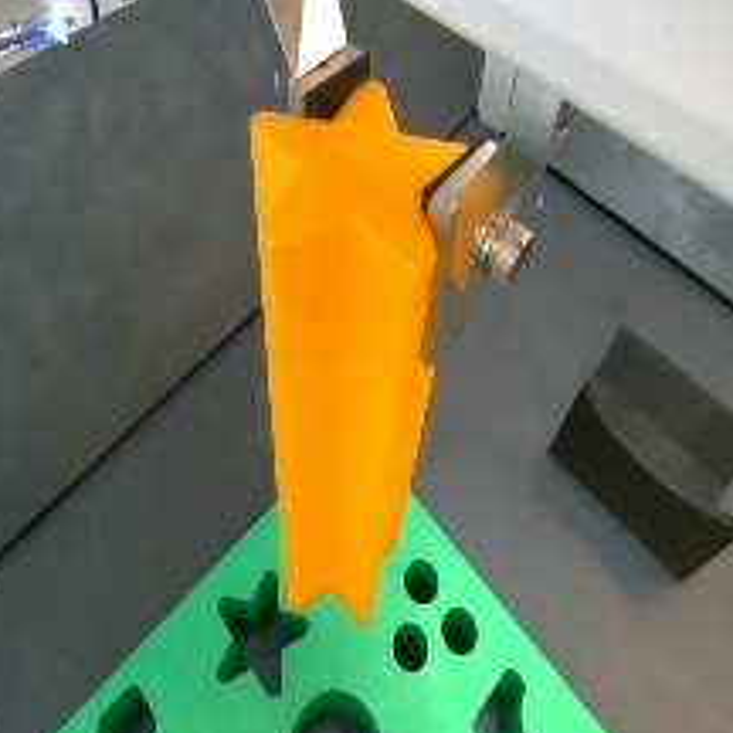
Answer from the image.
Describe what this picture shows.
A metal gripper holds a long orange star-shaped piece above a green board with cut-out holes, with a dark block lying on the grey surface to the right.
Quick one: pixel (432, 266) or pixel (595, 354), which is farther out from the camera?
Pixel (595, 354)
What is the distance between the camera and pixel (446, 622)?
34.2 centimeters
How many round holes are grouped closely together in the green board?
There are three small round holes grouped together.
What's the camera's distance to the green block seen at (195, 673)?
30.1 centimeters
